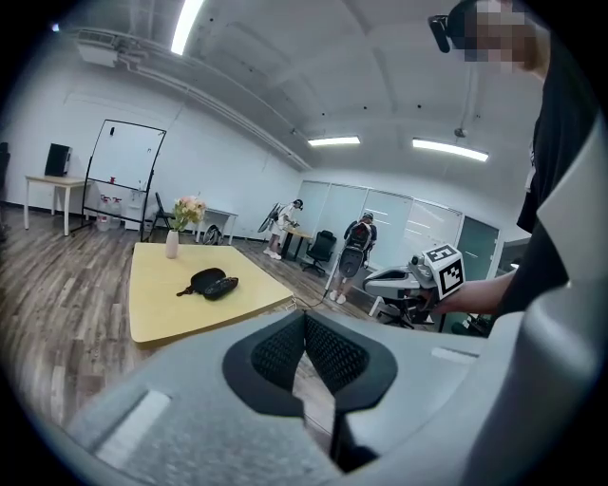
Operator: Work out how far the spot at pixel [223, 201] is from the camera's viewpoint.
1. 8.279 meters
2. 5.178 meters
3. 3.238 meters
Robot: 3.
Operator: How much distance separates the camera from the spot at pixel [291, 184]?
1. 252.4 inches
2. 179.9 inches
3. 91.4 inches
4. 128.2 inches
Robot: 2.
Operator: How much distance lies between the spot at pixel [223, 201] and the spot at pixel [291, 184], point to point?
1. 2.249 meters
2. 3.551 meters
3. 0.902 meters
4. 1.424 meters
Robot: 1.
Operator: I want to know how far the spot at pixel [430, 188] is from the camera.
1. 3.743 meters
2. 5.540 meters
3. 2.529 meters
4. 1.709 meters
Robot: 3.
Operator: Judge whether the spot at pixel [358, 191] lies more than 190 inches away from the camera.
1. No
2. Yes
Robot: 1.
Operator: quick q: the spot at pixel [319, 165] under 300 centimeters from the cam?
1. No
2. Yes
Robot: 1.
